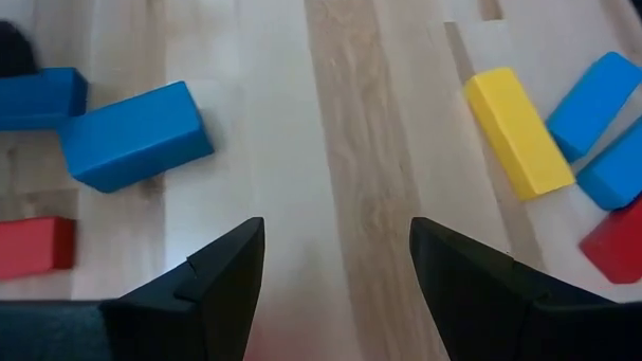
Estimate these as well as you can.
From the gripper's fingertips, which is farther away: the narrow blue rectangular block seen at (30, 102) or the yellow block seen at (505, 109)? narrow blue rectangular block
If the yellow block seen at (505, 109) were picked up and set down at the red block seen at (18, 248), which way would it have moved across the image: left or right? left
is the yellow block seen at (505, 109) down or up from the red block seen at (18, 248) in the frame up
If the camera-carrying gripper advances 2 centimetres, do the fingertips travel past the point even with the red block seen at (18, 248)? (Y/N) N
